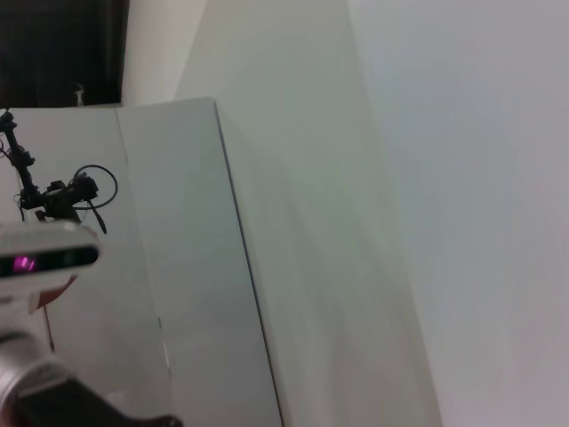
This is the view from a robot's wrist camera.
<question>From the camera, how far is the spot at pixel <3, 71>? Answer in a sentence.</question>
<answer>In this image, the depth of the spot at pixel <3, 71> is roughly 4.00 m.</answer>
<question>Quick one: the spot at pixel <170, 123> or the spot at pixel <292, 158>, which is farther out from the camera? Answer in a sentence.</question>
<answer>Of the pair the spot at pixel <292, 158> and the spot at pixel <170, 123>, the one farther out is the spot at pixel <170, 123>.</answer>
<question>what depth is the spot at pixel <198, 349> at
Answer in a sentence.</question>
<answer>From where the picture was taken, the spot at pixel <198, 349> is about 1.68 m away.</answer>
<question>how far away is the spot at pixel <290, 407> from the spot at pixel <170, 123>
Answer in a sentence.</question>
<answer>Going straight from the spot at pixel <170, 123> to the spot at pixel <290, 407> covers 0.96 m.</answer>
